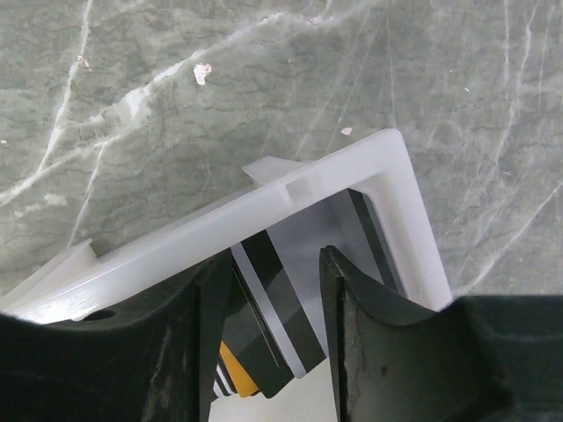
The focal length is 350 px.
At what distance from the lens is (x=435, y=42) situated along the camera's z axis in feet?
0.600

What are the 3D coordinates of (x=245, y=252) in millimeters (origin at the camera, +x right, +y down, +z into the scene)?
(-18, 19, 146)

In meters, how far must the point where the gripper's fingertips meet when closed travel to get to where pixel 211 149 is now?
0.058

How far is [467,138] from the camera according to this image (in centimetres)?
19.9

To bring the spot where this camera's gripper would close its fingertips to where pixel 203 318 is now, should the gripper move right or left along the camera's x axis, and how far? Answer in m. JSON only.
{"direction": "left", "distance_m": 0.023}

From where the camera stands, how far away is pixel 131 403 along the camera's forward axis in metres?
0.063

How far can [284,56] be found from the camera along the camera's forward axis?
0.165m

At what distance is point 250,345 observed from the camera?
0.510ft

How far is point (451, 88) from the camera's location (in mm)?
190

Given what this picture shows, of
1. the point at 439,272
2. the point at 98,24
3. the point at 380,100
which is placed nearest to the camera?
the point at 439,272

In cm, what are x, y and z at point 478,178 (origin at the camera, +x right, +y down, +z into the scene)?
(11.4, -1.8, 20.5)

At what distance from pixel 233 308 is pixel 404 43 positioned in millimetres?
157

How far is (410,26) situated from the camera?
0.178m

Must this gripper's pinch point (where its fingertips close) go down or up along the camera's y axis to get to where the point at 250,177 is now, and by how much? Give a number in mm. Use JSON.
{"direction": "up", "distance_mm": 31}

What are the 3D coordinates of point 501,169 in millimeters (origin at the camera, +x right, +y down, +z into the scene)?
(130, -24, 208)

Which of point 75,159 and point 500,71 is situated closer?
point 75,159

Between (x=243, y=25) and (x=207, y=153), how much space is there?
6.1 centimetres

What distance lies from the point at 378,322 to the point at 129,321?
49 mm

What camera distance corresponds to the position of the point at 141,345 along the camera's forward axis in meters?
0.062

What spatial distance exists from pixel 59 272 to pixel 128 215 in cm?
4.5

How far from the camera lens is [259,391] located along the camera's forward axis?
6.48 inches

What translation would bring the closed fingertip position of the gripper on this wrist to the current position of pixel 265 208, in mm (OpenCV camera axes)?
(-3, -17, -54)

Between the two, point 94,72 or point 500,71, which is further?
point 500,71

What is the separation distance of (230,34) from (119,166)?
7.9 centimetres

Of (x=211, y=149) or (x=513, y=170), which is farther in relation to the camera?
(x=513, y=170)

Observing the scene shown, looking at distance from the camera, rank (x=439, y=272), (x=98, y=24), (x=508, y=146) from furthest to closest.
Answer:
(x=508, y=146), (x=98, y=24), (x=439, y=272)
